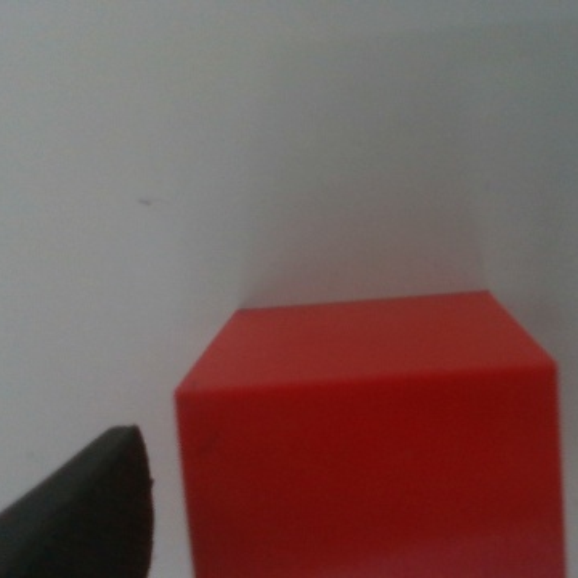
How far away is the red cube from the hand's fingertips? 2.7 cm
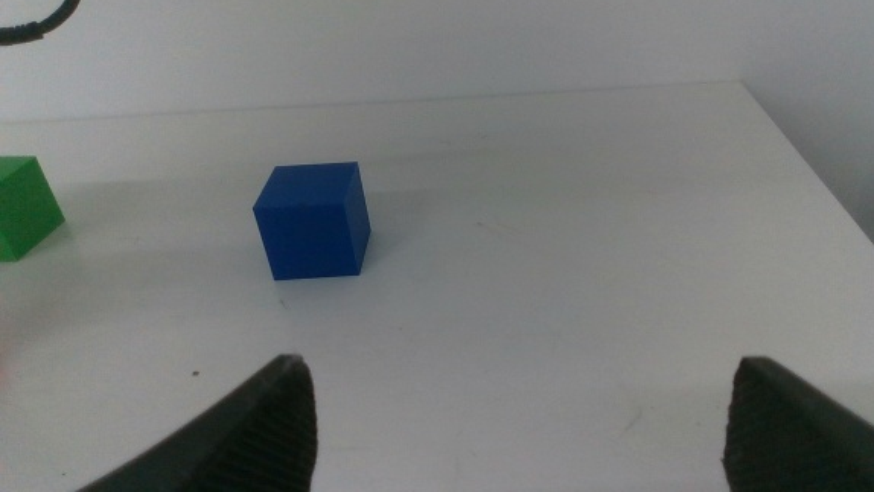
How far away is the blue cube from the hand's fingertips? 28.7 cm
